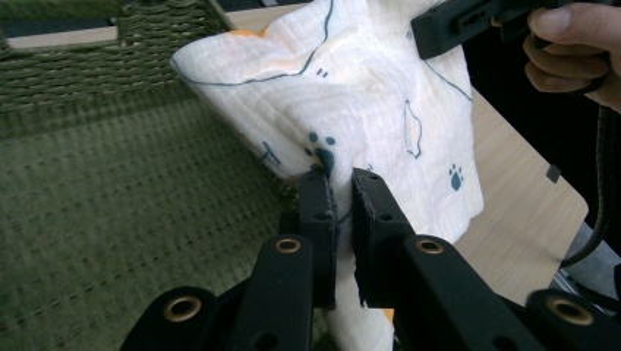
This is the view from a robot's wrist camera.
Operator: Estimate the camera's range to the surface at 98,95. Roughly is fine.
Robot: 340 mm
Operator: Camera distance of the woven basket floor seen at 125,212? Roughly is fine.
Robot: 292 mm
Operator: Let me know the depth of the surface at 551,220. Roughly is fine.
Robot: 507 mm
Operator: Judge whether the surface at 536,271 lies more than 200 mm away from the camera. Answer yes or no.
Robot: yes
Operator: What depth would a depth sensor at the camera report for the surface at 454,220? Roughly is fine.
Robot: 195 mm
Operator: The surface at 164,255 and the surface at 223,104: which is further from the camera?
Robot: the surface at 164,255
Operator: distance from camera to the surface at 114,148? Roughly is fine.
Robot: 319 mm
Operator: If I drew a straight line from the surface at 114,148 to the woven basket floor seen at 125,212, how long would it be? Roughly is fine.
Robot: 72 mm
